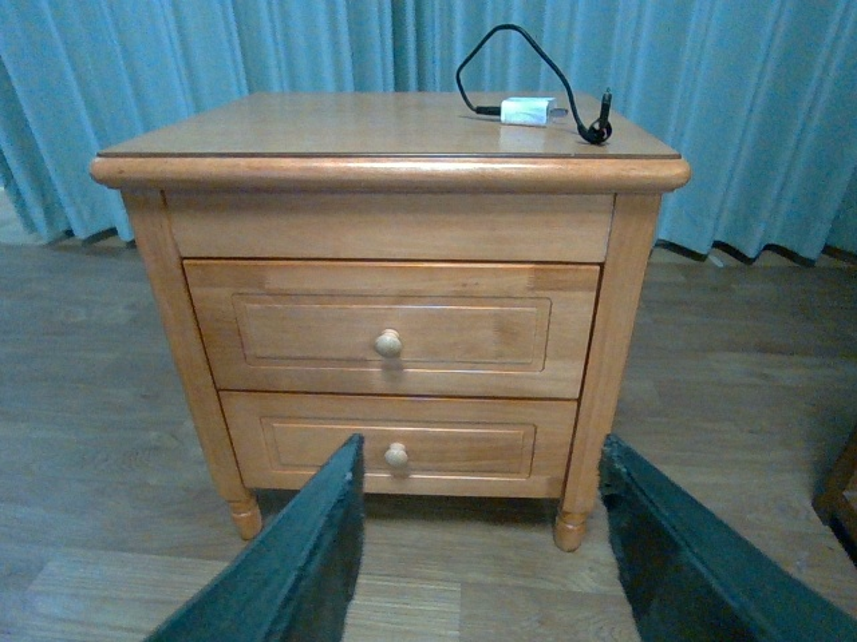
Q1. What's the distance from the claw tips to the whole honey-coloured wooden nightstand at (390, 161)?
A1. About 35.7 cm.

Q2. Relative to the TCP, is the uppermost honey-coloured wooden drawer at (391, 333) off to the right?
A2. No.

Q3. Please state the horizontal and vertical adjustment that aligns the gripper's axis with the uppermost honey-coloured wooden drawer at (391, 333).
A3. Left 4.4 cm, down 18.5 cm.

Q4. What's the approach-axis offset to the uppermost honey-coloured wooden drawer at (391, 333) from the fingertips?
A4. About 35.3 cm.

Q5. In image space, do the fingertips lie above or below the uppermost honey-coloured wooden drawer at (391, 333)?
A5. Below.

